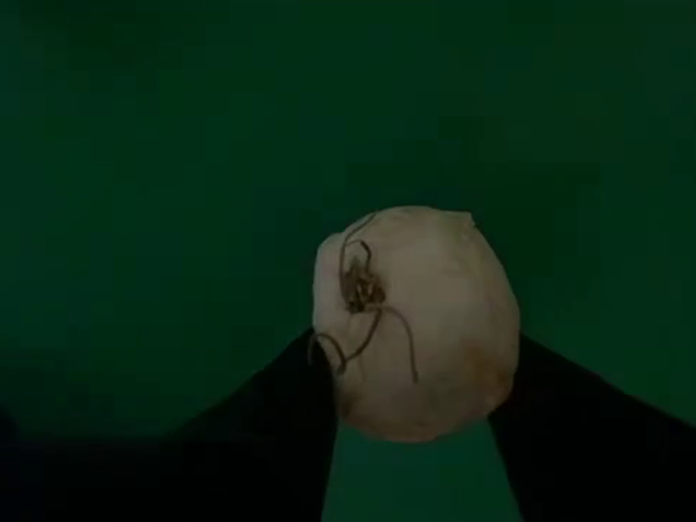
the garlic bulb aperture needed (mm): 36
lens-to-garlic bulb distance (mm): 81
